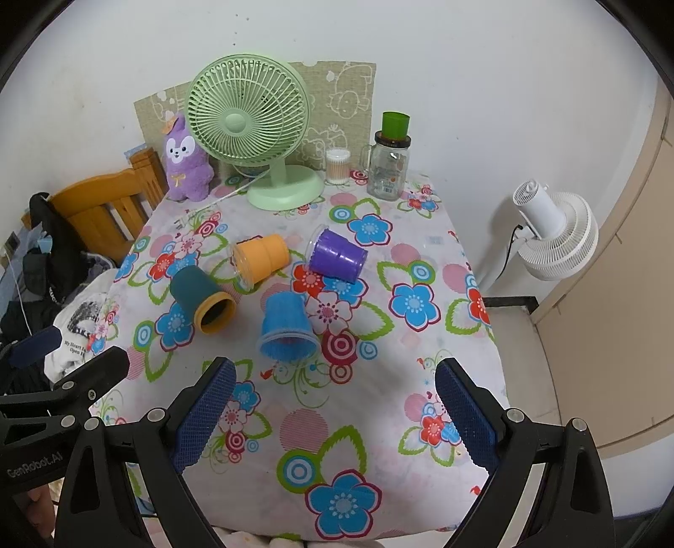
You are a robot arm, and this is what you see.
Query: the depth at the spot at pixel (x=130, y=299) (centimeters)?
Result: 38.0 centimeters
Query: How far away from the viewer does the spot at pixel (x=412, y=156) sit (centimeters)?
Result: 59.0 centimeters
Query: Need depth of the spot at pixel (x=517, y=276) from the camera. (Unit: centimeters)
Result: 103.3 centimeters
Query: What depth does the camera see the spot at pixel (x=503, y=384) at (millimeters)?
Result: 300 millimeters
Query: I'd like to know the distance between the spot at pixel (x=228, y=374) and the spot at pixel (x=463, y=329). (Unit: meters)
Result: 0.348 meters
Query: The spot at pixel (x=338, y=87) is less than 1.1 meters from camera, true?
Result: yep
